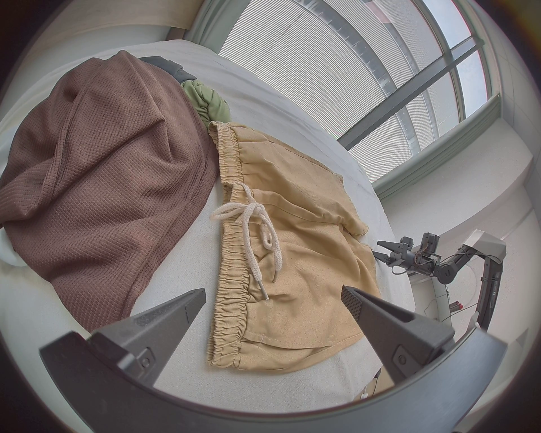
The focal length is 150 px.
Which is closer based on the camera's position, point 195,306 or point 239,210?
point 195,306

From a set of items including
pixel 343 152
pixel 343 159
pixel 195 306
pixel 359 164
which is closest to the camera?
pixel 195 306

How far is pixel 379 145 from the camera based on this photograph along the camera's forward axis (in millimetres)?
1200

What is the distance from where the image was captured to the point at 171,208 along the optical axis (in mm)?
124

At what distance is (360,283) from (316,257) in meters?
0.170

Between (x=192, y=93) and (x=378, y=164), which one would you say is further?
(x=378, y=164)

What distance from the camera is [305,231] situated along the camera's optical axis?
0.731 feet

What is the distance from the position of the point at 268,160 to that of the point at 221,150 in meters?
0.068

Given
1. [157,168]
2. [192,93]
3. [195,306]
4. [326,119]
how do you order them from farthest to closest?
[326,119] → [192,93] → [157,168] → [195,306]

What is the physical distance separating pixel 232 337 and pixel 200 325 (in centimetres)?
3.1

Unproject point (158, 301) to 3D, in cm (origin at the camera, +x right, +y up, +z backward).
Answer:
(-9.4, -7.2, -9.3)

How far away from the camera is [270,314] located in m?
0.141

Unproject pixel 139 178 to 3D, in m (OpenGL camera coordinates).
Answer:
(-0.116, 0.034, -0.099)

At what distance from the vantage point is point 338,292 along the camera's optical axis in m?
0.231

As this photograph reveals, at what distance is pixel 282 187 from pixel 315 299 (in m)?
0.172

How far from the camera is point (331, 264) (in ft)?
0.832

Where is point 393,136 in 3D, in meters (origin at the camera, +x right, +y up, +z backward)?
(1.264, 0.818, -1.089)

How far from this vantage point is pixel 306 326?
16.6 centimetres

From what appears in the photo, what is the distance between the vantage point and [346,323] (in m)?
0.210

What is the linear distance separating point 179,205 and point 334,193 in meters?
0.407

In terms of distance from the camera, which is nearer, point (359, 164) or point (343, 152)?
point (343, 152)

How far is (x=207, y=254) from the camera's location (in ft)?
0.463

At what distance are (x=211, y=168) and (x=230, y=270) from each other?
0.133m
